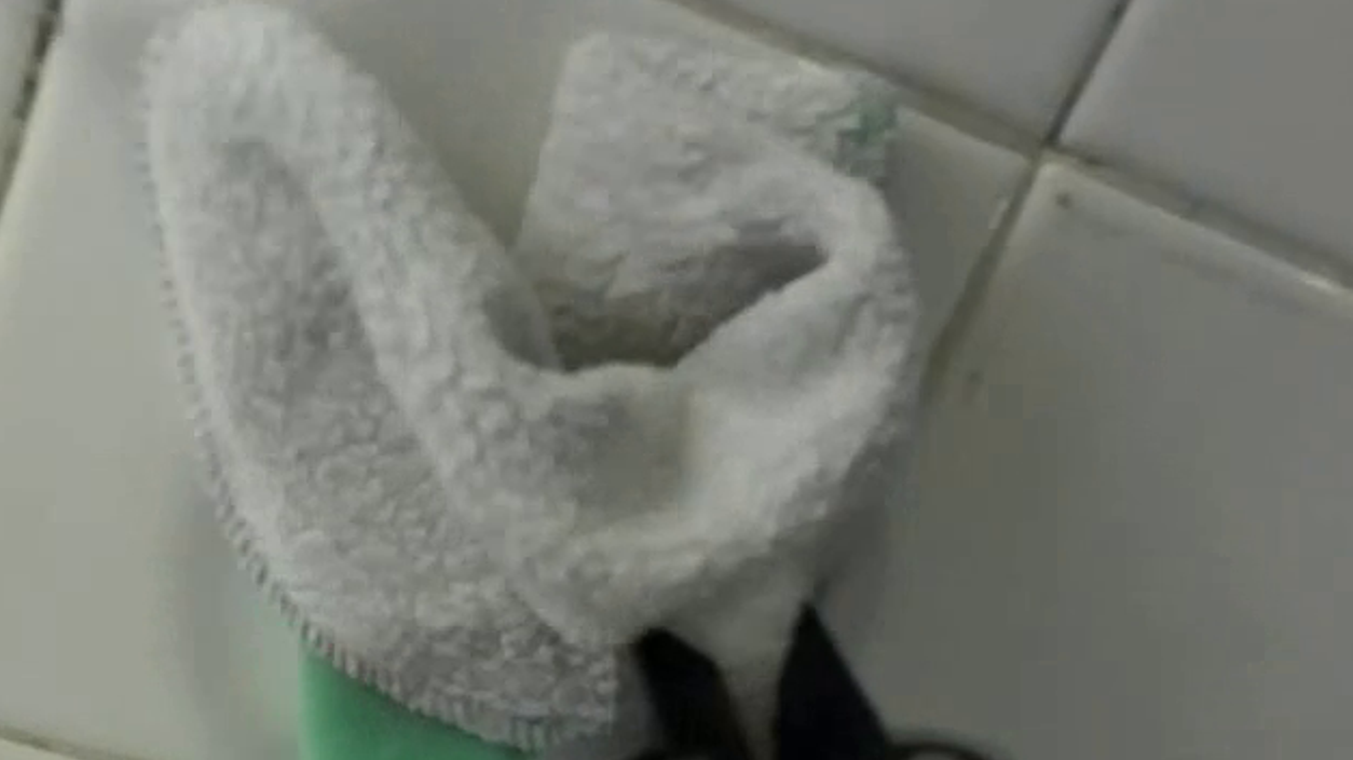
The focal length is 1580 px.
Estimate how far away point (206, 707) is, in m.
0.201
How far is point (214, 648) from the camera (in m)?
0.197
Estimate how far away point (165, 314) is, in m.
0.179
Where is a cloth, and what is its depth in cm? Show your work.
Position in the image: (547, 432)
Endpoints: (181, 360), (906, 421)
Apparent size = sqrt((906 - 181)^2 + (421 - 360)^2) = 728 px
True size ≈ 7.7 cm
Distance from the camera = focal length * true size / apparent size = 1580 * 7.7 / 728 = 16.7 cm
